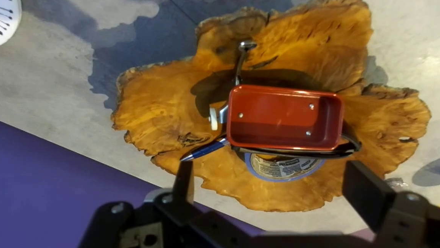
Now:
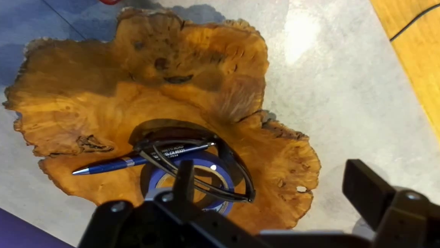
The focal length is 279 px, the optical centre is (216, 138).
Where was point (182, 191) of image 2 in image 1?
on the gripper
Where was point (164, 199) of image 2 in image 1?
on the gripper
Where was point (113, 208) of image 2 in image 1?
on the gripper
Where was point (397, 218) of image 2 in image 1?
on the gripper
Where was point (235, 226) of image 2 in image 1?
on the gripper
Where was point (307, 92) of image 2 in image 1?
[418, 58]
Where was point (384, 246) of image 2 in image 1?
on the gripper
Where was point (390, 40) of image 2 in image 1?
out of view
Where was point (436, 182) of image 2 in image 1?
out of view
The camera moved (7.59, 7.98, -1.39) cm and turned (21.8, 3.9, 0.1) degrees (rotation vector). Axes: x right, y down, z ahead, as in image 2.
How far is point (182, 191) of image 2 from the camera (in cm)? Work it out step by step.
Same point in image 1: it moves with the camera, so can't triangulate
Depth by eye ~ 12.4 cm
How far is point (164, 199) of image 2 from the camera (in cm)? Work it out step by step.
Same point in image 1: it moves with the camera, so can't triangulate
Depth by eye ~ 11.3 cm
